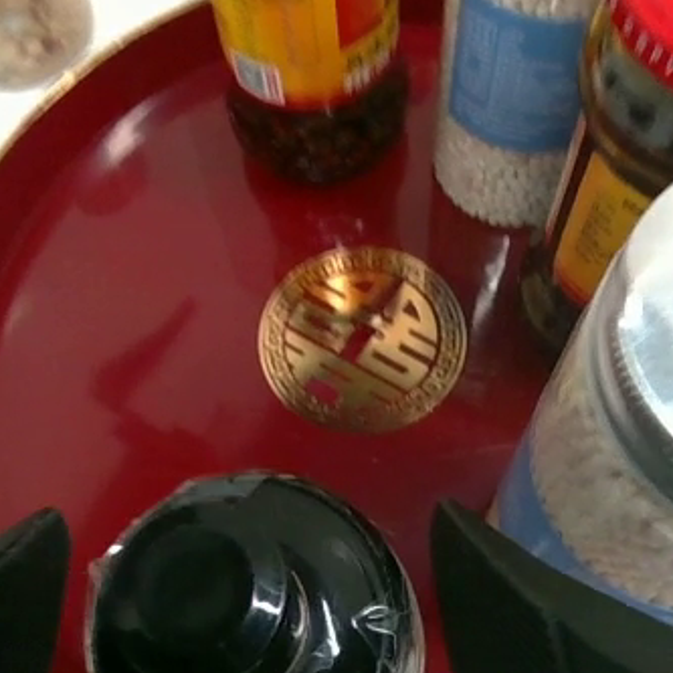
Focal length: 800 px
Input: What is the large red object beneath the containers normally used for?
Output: It is a tray, normally used for holding and carrying things.
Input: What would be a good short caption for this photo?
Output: Several jars and bottles stand around a gold emblem on a shiny red tray.
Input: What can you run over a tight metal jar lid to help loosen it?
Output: Hot water
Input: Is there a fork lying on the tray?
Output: No, there is no fork in view on the tray.
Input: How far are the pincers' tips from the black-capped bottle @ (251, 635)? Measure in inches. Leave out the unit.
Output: 2.0
